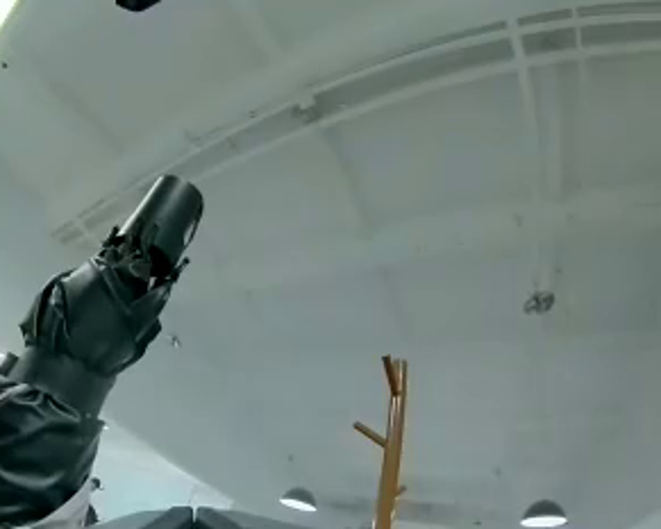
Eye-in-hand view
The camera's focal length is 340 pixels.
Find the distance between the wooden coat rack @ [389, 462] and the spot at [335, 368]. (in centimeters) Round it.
362

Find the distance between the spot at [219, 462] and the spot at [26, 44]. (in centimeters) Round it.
570

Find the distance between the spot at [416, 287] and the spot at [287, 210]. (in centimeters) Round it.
133

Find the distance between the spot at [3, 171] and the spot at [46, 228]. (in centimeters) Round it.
80

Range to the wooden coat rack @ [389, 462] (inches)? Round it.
25

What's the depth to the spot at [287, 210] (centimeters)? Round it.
287

